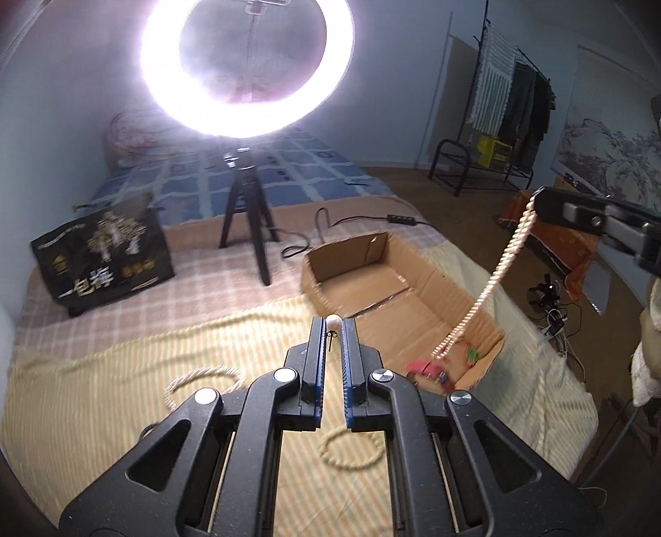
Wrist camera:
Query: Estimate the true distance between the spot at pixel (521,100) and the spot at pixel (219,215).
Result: That's roughly 236.6 cm.
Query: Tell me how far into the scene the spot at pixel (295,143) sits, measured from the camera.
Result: Roughly 109.5 cm.
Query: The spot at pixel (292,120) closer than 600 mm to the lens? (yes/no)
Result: Yes.
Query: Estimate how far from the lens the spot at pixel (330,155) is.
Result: Looks like 99.8 cm.
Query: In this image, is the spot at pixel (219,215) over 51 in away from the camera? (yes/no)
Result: No.
